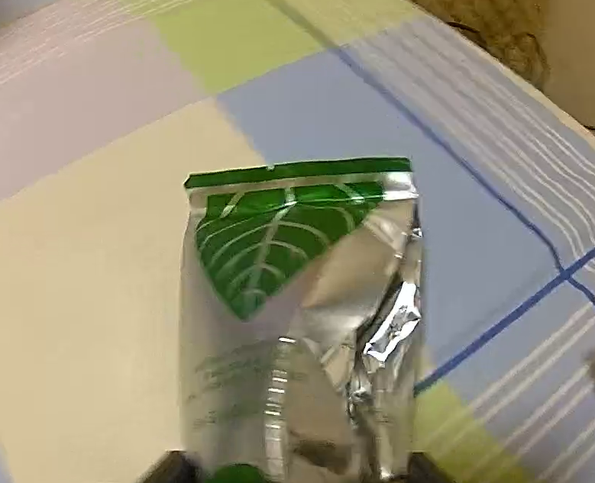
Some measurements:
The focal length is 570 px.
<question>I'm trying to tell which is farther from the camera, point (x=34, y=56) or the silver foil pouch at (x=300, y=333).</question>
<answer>Of point (x=34, y=56) and the silver foil pouch at (x=300, y=333), the one with the larger depth is point (x=34, y=56).</answer>
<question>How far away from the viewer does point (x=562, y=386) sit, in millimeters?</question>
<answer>Looking through the camera, point (x=562, y=386) is about 183 mm away.</answer>
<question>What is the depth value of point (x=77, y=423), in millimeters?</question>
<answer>In this image, the depth of point (x=77, y=423) is roughly 173 mm.</answer>
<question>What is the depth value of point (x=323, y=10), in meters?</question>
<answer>The camera is separated from point (x=323, y=10) by 0.325 m.</answer>
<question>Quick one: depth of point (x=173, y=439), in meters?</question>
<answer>Along the camera's viewing axis, point (x=173, y=439) is 0.171 m out.</answer>
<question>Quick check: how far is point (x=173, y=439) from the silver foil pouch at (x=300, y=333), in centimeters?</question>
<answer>As the crow flies, point (x=173, y=439) to the silver foil pouch at (x=300, y=333) is 6.7 cm.</answer>
